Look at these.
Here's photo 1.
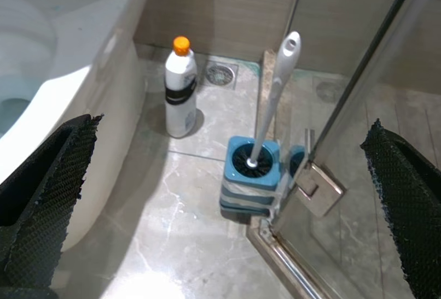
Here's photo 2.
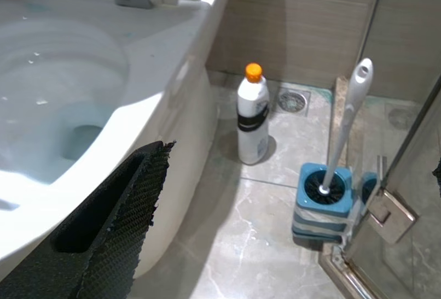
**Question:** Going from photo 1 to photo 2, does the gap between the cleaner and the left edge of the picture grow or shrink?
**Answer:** grow

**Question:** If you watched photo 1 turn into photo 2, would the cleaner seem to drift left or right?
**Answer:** right

